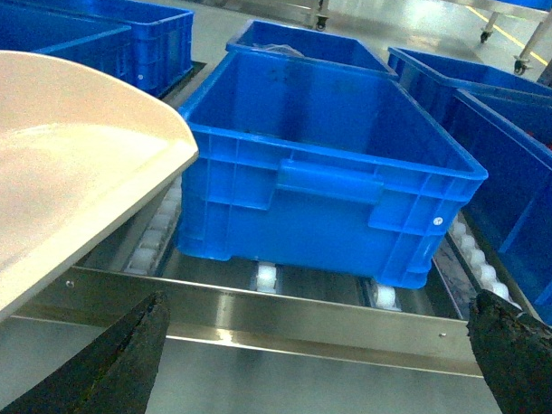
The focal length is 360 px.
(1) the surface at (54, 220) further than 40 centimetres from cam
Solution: no
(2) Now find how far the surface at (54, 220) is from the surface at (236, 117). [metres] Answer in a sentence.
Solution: Measured point to point, the surface at (236, 117) and the surface at (54, 220) are 0.577 metres apart.
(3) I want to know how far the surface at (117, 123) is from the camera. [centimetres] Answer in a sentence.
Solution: Seen from the camera, the surface at (117, 123) lies at a depth of 30.3 centimetres.
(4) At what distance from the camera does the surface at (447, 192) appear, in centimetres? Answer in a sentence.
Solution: The camera sees the surface at (447, 192) at a depth of 36.9 centimetres.
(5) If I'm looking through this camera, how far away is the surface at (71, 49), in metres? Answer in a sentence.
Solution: From the viewpoint of this photo, the surface at (71, 49) is 0.551 metres away.
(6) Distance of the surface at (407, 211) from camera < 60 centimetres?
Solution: yes
